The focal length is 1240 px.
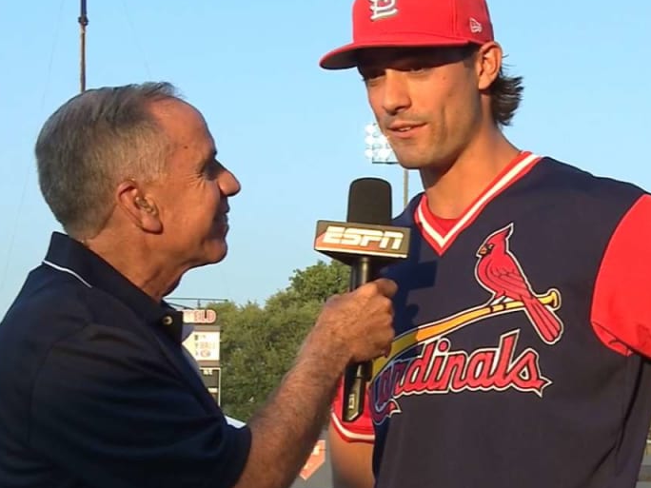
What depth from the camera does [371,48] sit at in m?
3.39

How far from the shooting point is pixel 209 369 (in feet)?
79.7

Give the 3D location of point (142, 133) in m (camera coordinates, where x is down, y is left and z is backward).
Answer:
(-0.30, 0.51, -3.43)

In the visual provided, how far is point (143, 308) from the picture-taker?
3.41m

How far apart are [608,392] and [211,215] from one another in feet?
4.13

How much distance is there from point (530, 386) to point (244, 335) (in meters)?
58.9

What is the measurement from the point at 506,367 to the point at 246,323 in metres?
59.6

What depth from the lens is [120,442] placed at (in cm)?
309

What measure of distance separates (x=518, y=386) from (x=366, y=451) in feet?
2.46

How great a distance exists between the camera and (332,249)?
3.38 m

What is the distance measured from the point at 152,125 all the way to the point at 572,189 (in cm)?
117

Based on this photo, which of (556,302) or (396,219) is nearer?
(556,302)

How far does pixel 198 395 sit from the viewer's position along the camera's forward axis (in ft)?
10.8

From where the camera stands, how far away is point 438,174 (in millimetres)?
3529

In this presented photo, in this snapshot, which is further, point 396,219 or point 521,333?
point 396,219

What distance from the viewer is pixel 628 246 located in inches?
115

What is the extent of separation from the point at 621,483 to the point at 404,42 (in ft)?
4.16

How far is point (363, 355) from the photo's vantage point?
3300 mm

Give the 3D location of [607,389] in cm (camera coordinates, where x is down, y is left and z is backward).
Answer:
(35, -68, -298)

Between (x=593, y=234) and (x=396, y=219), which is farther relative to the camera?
(x=396, y=219)

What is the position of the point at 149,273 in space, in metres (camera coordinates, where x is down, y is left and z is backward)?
(0.08, 0.50, -3.57)
